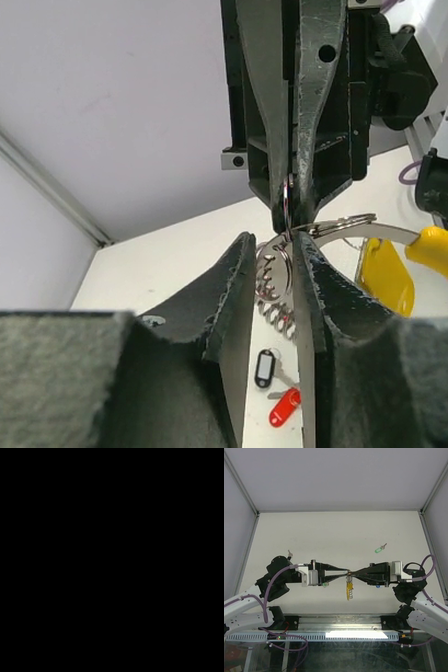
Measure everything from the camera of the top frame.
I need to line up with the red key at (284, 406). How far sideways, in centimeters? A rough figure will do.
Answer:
Just about 1cm to the right.
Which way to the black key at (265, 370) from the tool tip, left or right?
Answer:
The answer is left.
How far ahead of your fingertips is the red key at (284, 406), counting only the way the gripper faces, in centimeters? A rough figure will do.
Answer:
About 4cm, forward only.
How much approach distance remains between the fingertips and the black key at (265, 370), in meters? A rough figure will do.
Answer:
Looks like 0.09m.
